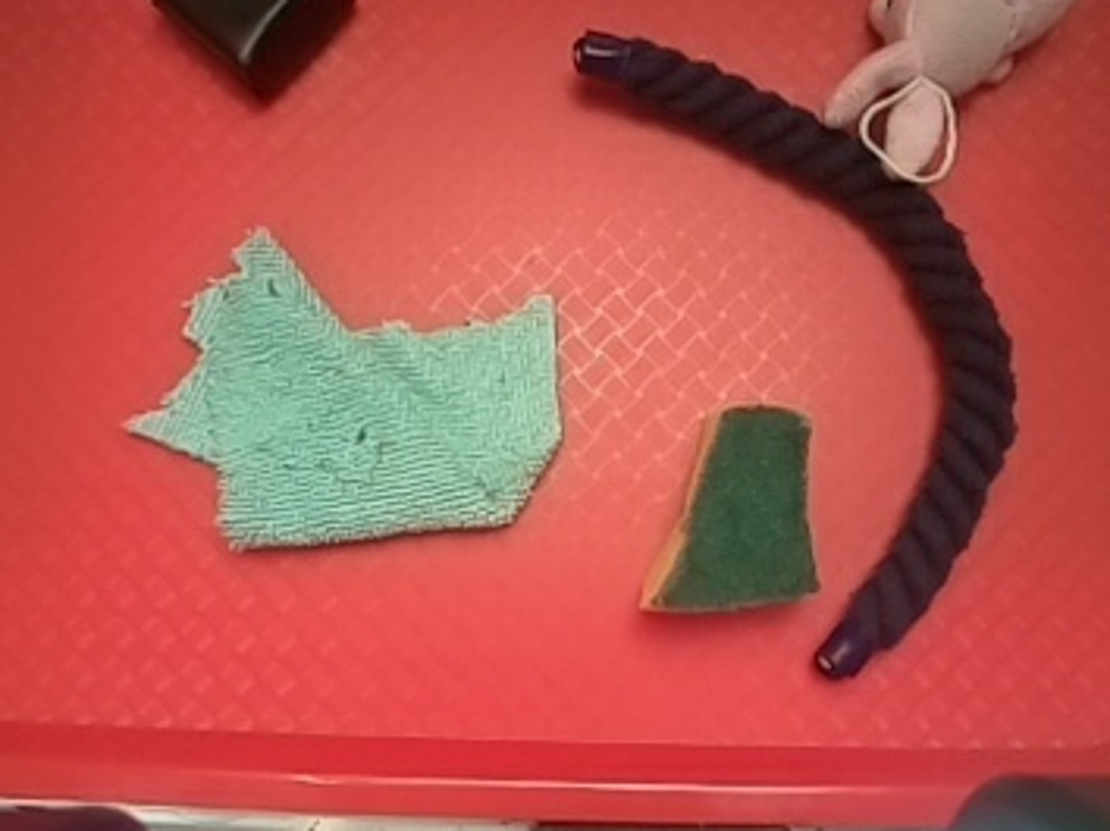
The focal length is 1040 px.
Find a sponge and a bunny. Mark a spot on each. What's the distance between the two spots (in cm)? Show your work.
Sponge: at (741, 515), depth: about 26.5 cm
Bunny: at (967, 14), depth: about 28.1 cm
Gap across the image: about 15.5 cm
Depth gap = 28.1 - 26.5 = 1.6 cm
Total distance = sqrt(gap across the image^2 + depth gap^2) = sqrt(15.5^2 + 1.6^2) = 15.6 cm
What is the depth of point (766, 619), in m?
0.287
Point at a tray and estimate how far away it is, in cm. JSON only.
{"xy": [506, 694], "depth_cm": 28.9}
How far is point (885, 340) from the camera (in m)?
0.296
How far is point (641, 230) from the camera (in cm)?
30.2
